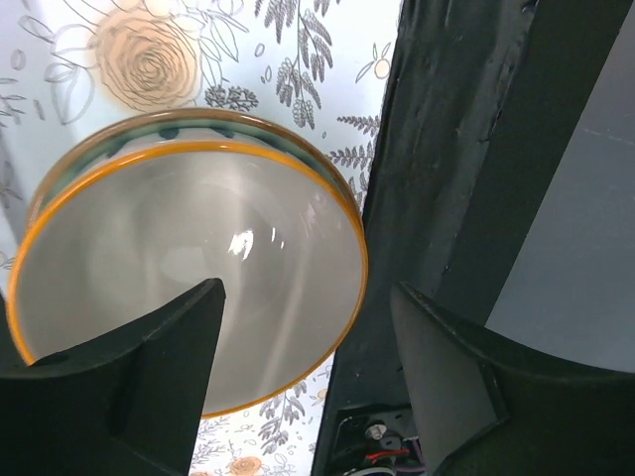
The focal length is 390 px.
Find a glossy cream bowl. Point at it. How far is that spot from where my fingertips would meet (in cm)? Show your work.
Where the fingertips would meet: at (306, 288), depth ≈ 14.9 cm
Glossy cream bowl: at (169, 217), depth ≈ 15.9 cm
Forward = object depth - fingertip depth = 15.9 - 14.9 = 1.0 cm
Right of the fingertips ≈ -5.6 cm
Down from the fingertips ≈ -2.8 cm
Straight-line distance = sqrt(forward^2 + right^2 + down^2) = sqrt(1.0^2 + (-5.6)^2 + (-2.8)^2) = 6.3 cm
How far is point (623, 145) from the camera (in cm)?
24.1
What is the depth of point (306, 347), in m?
0.156
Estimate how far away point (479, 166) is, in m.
0.225
